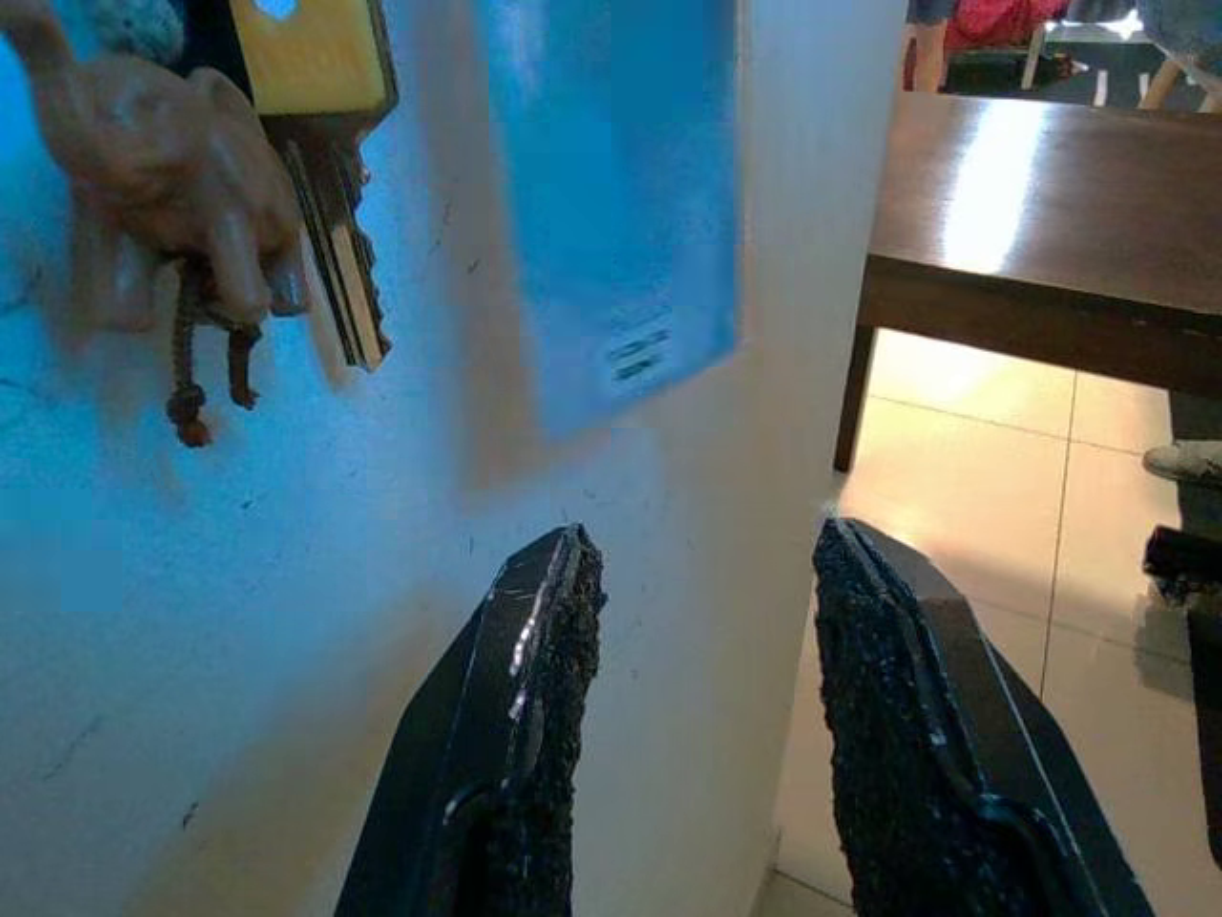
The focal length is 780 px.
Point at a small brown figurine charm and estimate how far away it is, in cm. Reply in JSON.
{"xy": [167, 157], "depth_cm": 6.9}
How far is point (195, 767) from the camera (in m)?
0.098
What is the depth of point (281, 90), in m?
0.084
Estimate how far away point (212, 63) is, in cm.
7.7
